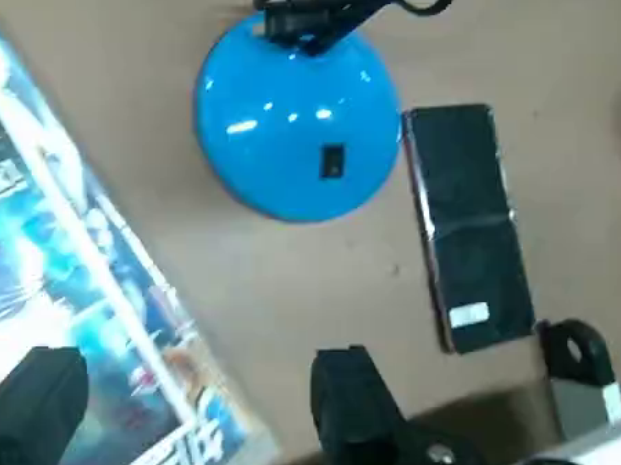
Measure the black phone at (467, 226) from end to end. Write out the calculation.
True span: about 16.6 cm
Opposite edges: (443, 107), (491, 344)
Apparent span = sqrt((491 - 443)^2 + (344 - 107)^2) = 242 px
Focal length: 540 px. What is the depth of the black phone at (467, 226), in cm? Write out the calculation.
Depth = focal length * true span / apparent span = 540 * 16.6 / 242 = 37.0 cm
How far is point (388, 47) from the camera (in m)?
0.376
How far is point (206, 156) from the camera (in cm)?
32.4
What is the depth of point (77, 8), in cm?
31.2
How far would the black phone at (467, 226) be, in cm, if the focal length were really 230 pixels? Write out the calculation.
Depth = focal length * true span / apparent span = 230 * 16.6 / 242 = 15.8 cm
